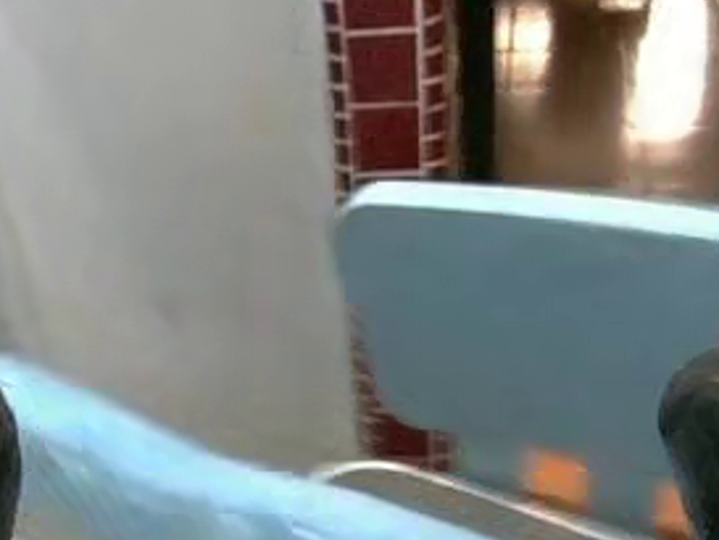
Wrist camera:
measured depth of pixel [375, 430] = 878 mm
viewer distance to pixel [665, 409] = 103 mm
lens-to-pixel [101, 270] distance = 873 mm
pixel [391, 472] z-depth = 808 mm
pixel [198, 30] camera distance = 765 mm
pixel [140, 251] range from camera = 860 mm
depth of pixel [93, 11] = 776 mm
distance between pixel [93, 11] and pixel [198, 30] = 84 mm
